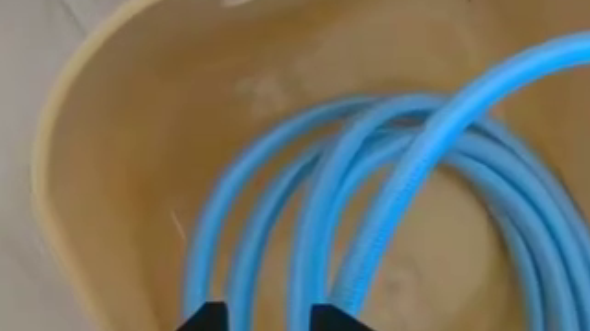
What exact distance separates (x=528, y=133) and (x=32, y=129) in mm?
154

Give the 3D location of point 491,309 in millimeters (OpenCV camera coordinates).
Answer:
(65, 49, 206)

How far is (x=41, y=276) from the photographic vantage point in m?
0.178

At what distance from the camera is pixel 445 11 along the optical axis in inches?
7.64

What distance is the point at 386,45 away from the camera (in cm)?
19.3

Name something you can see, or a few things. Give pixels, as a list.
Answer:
- light blue cable [565,276]

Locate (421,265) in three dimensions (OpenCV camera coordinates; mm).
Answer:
(41, 33, 199)

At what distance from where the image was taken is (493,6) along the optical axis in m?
0.191

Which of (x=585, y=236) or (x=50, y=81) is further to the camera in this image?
(x=585, y=236)

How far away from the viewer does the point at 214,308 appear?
0.325ft

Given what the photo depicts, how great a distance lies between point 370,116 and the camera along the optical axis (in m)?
0.169

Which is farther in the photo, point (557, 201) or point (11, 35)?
point (557, 201)

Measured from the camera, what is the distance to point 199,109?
0.598 feet

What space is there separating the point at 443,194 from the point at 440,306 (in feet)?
0.123

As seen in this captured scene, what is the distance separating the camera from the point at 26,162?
0.574 ft

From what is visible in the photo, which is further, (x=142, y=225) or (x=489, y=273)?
(x=489, y=273)

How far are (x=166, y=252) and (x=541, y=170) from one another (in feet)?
0.387

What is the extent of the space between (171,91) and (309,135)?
0.043 meters
